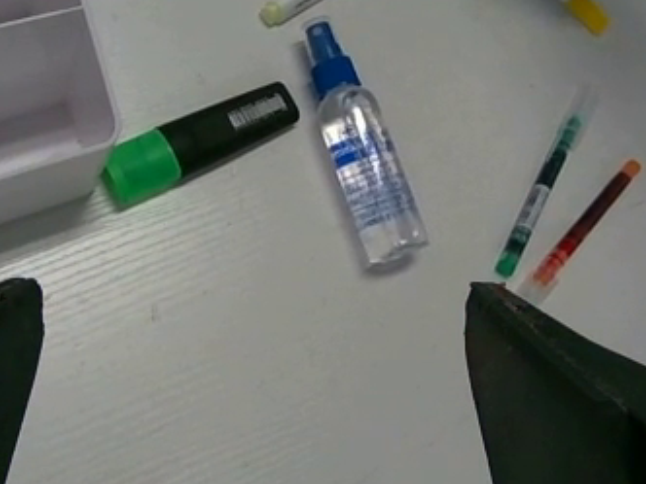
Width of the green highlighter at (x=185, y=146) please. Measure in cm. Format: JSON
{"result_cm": 2.7}

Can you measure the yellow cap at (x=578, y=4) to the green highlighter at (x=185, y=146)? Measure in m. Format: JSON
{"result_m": 0.289}

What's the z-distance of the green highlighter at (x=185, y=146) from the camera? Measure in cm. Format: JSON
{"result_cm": 36.2}

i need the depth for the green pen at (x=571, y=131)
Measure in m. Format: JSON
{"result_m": 0.454}

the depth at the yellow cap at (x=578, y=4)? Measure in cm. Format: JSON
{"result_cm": 49.0}

